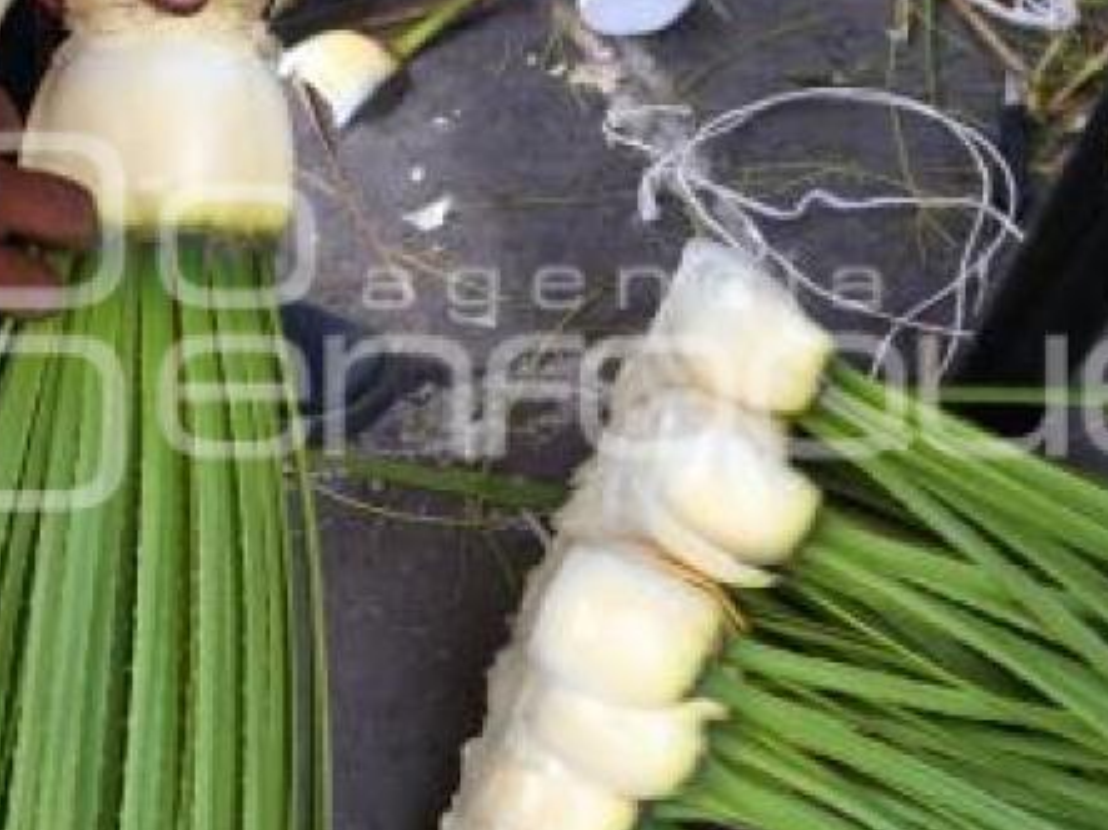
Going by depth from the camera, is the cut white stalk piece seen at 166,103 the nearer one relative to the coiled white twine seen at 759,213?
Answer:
yes
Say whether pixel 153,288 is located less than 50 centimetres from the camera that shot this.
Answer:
no
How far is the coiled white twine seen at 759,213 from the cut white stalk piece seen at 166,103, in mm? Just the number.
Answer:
409
